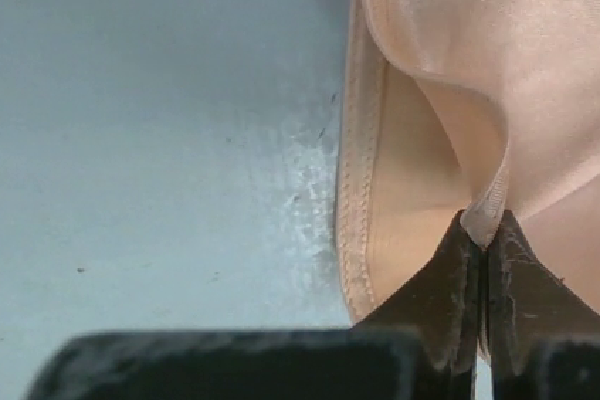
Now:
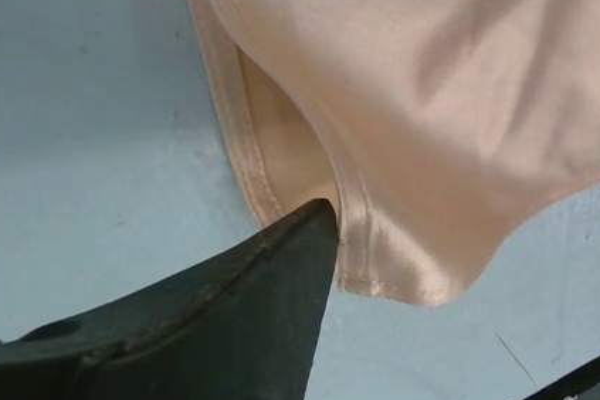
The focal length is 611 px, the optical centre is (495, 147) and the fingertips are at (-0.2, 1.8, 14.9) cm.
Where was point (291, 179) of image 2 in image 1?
[387, 260]
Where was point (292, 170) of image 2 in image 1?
[392, 249]
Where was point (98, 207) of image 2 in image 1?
[199, 265]
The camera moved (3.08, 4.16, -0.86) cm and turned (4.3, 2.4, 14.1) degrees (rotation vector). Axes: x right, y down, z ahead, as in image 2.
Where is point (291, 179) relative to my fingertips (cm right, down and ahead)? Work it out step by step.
In image 1: (387, 260)
Lens distortion: small
Corrected for the turn = (387, 260) rotated by (-4.3, -2.4, -14.1) degrees = (396, 336)
Parallax in y = 336 - 179 = 157 px
Pixels from centre = 336 - 147 = 189 px
Depth = (focal length · move down - pixels from centre · move ahead) / parallax = (611 · 4.16 - 189 · (-0.86)) / 157 = (2541.76 - (-162.54)) / 157 = 2704.3 / 157 = 17.2 cm
Right of the camera = (x - centre x) · depth / focal length = (291 - 495) · 17.2 / 611 = -5.7 cm
Down from the camera = (y - centre y) · depth / focal length = (179 - 147) · 17.2 / 611 = 0.9 cm
From the fingertips = (right, down, depth) - fingertips = (-5.7, 0.9, 17.2) - (-0.2, 1.8, 14.9) = (-5.5, -0.9, 2.3) cm
Would the fingertips close on that exact spot? no
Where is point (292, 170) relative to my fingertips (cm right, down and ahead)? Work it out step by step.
In image 1: (392, 249)
Lens distortion: small
Corrected for the turn = (392, 249) rotated by (-4.3, -2.4, -14.1) degrees = (398, 323)
Parallax in y = 323 - 170 = 153 px
Pixels from centre = 323 - 147 = 176 px
Depth = (focal length · move down - pixels from centre · move ahead) / parallax = (611 · 4.16 - 176 · (-0.86)) / 153 = (2541.76 - (-151.36)) / 153 = 2693.12 / 153 = 17.6 cm
Right of the camera = (x - centre x) · depth / focal length = (292 - 495) · 17.6 / 611 = -5.8 cm
Down from the camera = (y - centre y) · depth / focal length = (170 - 147) · 17.6 / 611 = 0.7 cm
From the fingertips = (right, down, depth) - fingertips = (-5.8, 0.7, 17.6) - (-0.2, 1.8, 14.9) = (-5.6, -1.1, 2.7) cm
Would the fingertips close on that exact spot? no
